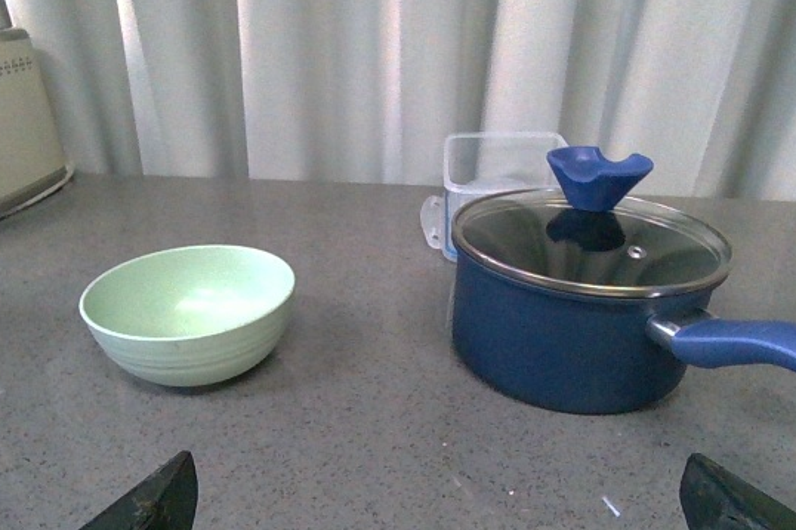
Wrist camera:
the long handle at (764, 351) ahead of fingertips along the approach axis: 14.5 cm
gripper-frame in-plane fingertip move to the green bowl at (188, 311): Left by 15.1 cm and down by 13.4 cm
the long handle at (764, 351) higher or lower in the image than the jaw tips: Higher
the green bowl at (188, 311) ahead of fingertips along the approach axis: 31.2 cm
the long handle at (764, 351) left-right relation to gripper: Right
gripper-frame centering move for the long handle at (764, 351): Right by 16.2 cm and down by 6.6 cm
